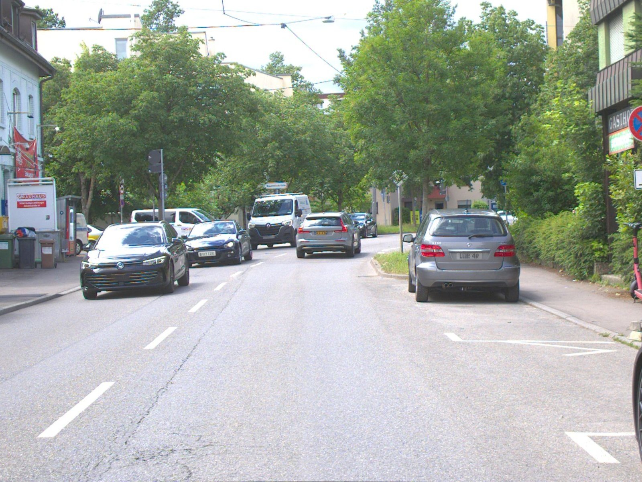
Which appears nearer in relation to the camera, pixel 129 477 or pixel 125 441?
pixel 129 477

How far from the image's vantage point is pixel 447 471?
7.97m

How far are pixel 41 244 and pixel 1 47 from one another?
747 cm

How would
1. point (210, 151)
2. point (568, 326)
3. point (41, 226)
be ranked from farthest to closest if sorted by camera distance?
point (210, 151) > point (41, 226) > point (568, 326)

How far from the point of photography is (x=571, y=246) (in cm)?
2890

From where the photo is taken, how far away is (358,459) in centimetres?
837

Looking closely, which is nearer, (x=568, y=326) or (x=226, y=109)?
(x=568, y=326)

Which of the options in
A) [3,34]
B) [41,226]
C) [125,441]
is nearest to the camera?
[125,441]

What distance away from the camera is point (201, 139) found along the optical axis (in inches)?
2220

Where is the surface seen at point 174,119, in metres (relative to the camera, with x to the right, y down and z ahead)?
(-6.00, -4.93, 56.28)

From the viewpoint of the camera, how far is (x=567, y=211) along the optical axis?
112 feet

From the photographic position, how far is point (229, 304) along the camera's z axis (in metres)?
22.5

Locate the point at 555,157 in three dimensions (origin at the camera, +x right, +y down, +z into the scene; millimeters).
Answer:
(5707, -2016, 33482)

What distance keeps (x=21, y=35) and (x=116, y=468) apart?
39.7 m

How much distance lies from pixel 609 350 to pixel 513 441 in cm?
649

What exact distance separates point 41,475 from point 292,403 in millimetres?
3170

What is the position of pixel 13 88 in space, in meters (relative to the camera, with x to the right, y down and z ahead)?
(-10.72, -5.29, 47.78)

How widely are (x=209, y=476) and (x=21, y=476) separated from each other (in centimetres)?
111

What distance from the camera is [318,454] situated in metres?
8.52

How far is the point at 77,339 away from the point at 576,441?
9.38 meters

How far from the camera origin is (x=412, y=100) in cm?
3600

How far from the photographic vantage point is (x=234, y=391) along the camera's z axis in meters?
11.5

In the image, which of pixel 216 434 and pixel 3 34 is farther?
pixel 3 34
